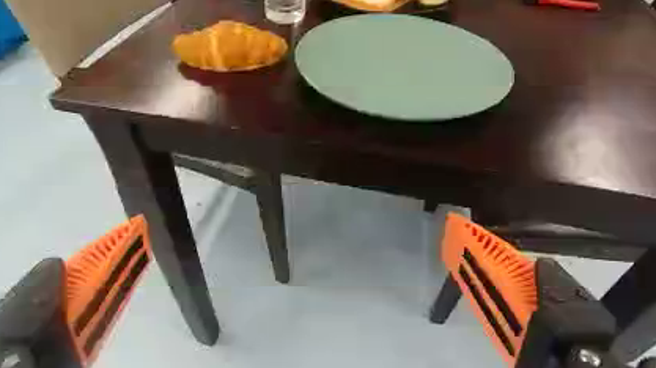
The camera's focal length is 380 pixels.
> is the croissant left or right of the round green plate at column 403, row 68 in this picture?
A. right
B. left
B.
> In terms of width, is the croissant larger than 2.9 cm?
A. No
B. Yes
B.
